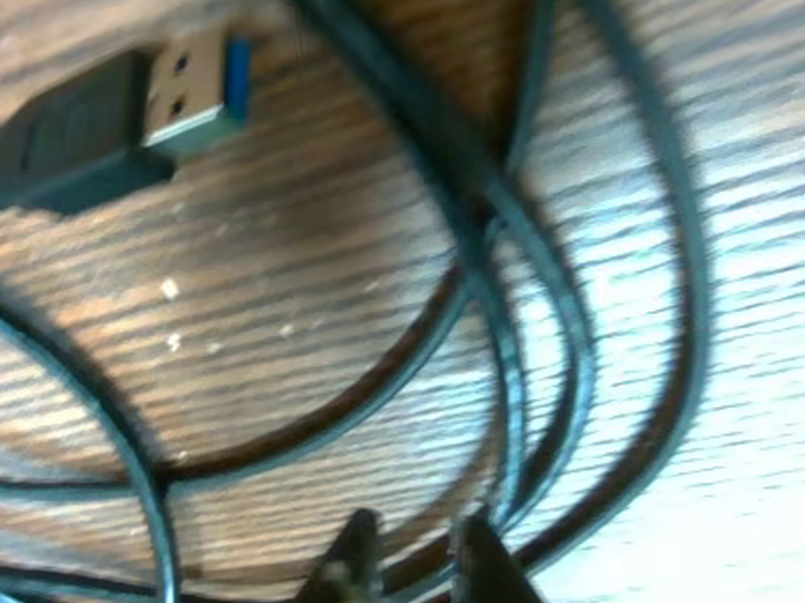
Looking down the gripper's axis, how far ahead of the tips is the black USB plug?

The black USB plug is 0.4 in ahead.

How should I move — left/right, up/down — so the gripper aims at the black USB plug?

Correction is 1.5 in left and 2.2 in up.

